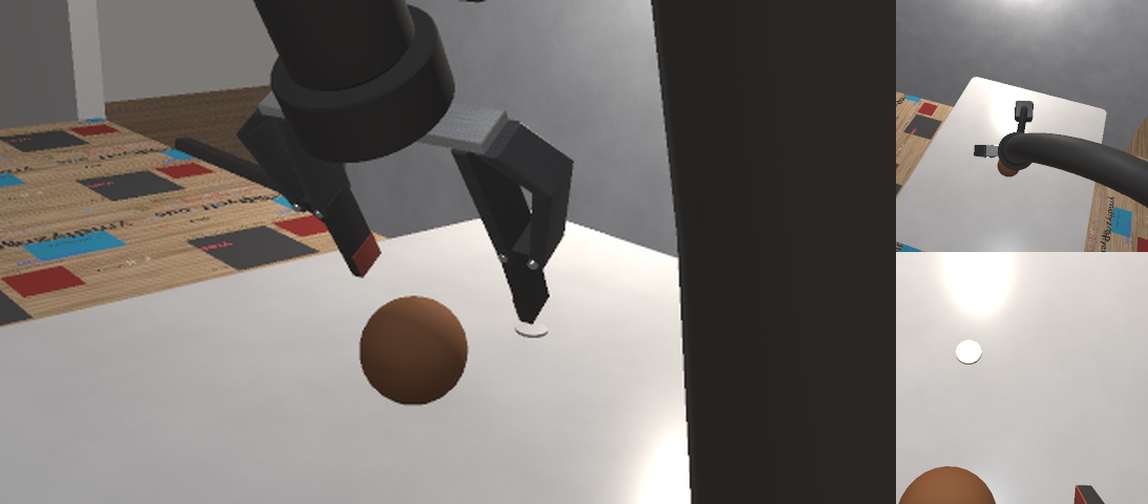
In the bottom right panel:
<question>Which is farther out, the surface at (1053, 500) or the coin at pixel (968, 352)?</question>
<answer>I think the coin at pixel (968, 352).</answer>
